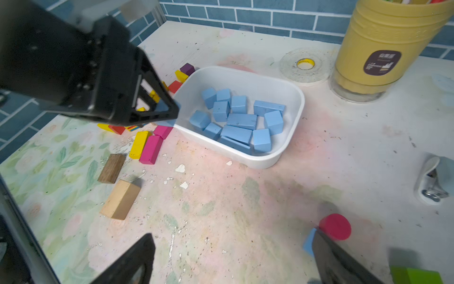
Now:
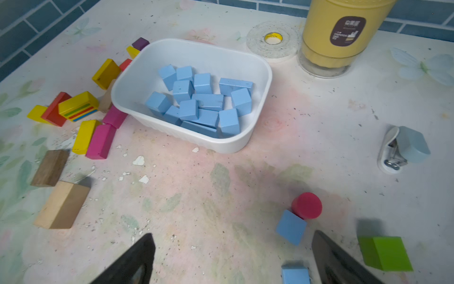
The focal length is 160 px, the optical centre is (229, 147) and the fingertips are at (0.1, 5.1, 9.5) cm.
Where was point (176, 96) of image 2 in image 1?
[215, 115]
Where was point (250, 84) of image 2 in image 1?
[283, 106]
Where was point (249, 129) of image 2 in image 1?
[282, 150]
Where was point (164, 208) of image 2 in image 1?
[200, 212]
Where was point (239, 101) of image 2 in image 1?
[272, 122]
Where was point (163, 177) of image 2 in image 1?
[200, 185]
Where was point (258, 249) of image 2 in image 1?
[285, 263]
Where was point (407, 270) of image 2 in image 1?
out of view
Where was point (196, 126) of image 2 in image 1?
[231, 141]
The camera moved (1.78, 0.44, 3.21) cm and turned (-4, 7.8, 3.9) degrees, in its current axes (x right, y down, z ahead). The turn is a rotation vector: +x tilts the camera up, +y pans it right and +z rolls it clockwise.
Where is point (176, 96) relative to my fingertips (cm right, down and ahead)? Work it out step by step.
Same point in image 1: (215, 115)
Lens distortion: small
Without the rotation = (215, 115) rotated by (4, -7.8, -3.9) degrees = (190, 104)
Shift in x = 190 - 176 = 14 px
Pixels from centre = 190 - 229 = -39 px
Depth = (focal length * move right - pixels from centre * move ahead) / shift = (160 * 1.78 - (-39) * 3.21) / 14 = (284.8 - (-125.19)) / 14 = 409.99 / 14 = 29.3 cm
Right of the camera ≈ -9.6 cm
Down from the camera ≈ -8.6 cm
Offset = (right, down, depth) - fingertips = (-9.6, -8.6, 29.3) - (0.1, 5.1, 9.5) = (-9.7, -13.7, 19.8) cm
Between the fingers? no
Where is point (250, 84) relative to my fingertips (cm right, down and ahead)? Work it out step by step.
Same point in image 1: (283, 106)
Lens distortion: small
Without the rotation = (283, 106) rotated by (4, -7.8, -3.9) degrees = (257, 93)
Shift in y = 93 - 84 = 9 px, too small to triangulate
Estimated depth ≈ 28.8 cm
Right of the camera ≈ 3.9 cm
Down from the camera ≈ -10.6 cm
Offset = (right, down, depth) - fingertips = (3.9, -10.6, 28.8) - (0.1, 5.1, 9.5) = (3.8, -15.7, 19.3) cm
Between the fingers? no
